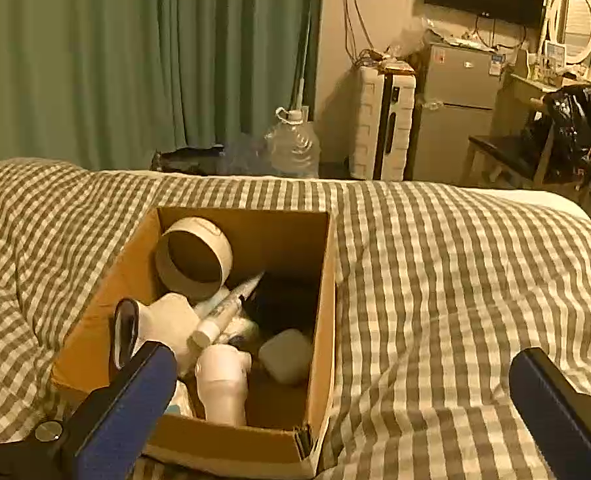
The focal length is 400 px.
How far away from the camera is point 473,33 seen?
1.95 meters

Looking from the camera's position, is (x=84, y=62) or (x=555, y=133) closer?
(x=555, y=133)

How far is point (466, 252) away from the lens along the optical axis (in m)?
0.40

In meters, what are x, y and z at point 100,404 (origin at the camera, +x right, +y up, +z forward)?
(-0.045, -0.037, 0.078)

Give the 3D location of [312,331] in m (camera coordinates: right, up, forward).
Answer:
(0.015, -0.088, 0.380)

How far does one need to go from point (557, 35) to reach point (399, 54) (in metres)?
1.04

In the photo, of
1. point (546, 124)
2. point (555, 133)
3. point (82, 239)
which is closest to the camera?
point (82, 239)

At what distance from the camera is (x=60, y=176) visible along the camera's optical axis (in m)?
0.60

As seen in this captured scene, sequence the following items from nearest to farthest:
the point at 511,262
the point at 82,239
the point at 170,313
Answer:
the point at 170,313 < the point at 511,262 < the point at 82,239

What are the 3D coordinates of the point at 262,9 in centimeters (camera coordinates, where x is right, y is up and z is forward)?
(-22.2, 131.3, 204.8)

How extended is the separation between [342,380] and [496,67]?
197.7cm

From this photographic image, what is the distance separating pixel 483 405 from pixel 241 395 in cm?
18.7

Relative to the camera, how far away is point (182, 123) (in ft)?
7.83

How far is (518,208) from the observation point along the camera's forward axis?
0.45 metres

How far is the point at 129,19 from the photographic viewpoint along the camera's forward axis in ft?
5.48

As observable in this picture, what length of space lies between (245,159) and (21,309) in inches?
63.79

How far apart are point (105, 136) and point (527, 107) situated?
2.19 meters

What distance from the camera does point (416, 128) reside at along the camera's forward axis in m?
1.95

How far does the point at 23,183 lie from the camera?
1.742 ft

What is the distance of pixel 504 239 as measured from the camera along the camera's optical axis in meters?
0.40

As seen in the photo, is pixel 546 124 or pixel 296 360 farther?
pixel 546 124

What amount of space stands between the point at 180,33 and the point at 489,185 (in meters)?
2.09
